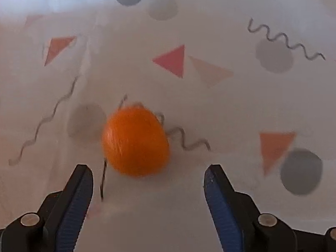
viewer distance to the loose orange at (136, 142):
0.132 metres
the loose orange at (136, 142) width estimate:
0.038 metres
